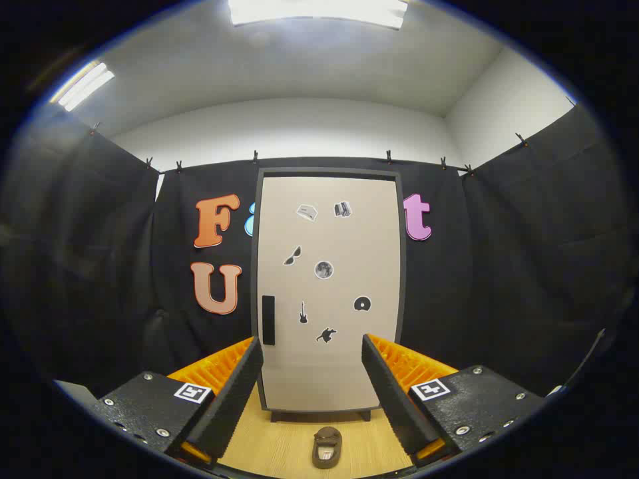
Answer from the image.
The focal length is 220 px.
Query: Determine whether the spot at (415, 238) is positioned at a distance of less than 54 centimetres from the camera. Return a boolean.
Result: False
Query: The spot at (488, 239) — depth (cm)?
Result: 95.7 centimetres
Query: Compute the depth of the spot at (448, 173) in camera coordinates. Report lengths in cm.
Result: 116.7 centimetres
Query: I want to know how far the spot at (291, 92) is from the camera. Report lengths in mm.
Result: 1648 millimetres
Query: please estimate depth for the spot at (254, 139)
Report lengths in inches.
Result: 61.7 inches
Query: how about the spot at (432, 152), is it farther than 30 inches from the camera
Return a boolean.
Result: True
